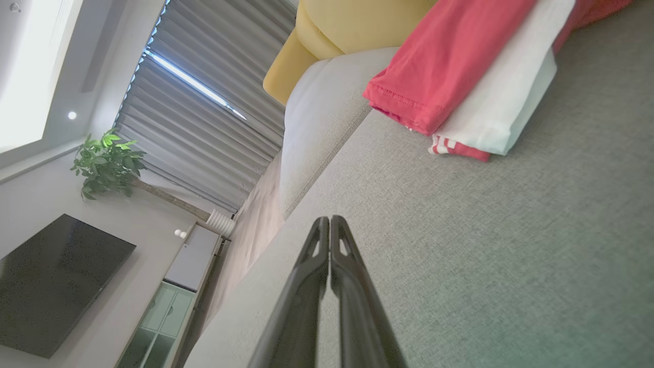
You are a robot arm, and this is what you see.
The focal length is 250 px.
The television @ (x=56, y=286) is at a depth of 1.88 m.
A string stretched from the television @ (x=56, y=286) to the plant @ (x=104, y=163) would measure 1.47 m.
The distance from the camera to the plant @ (x=104, y=163) is 2.77 m.
For point (x=64, y=85) versus point (x=355, y=140), closer to the camera is point (x=355, y=140).
